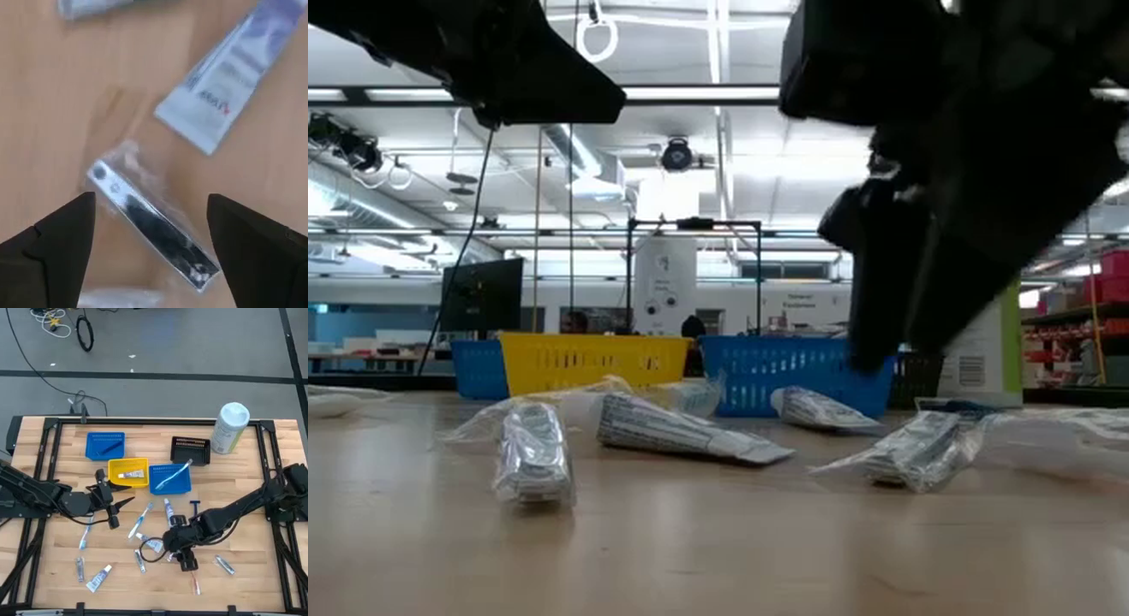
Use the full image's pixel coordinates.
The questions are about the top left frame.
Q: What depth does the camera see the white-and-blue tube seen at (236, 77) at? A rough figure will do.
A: 5 in.
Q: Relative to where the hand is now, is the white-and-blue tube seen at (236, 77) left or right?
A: Right.
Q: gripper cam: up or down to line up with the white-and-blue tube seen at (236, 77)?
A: Up.
